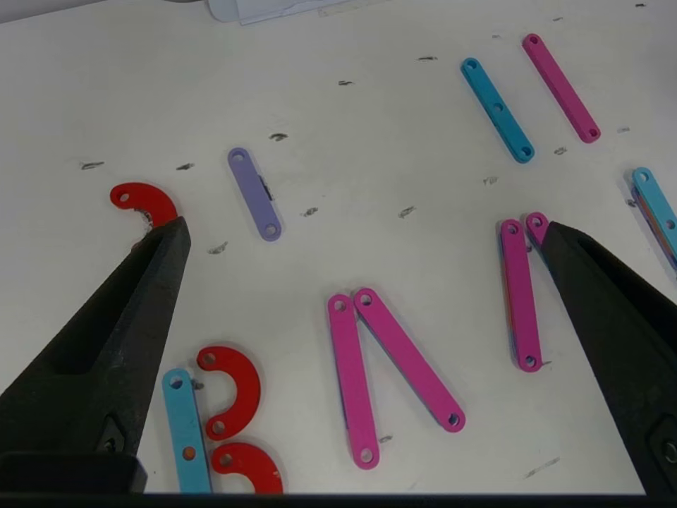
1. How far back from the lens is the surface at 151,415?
about 0.332 metres
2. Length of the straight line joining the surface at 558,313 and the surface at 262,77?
about 0.340 metres
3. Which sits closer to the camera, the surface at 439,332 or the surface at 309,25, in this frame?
the surface at 439,332
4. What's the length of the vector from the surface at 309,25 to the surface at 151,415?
about 0.377 metres
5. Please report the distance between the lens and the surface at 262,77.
about 0.421 metres
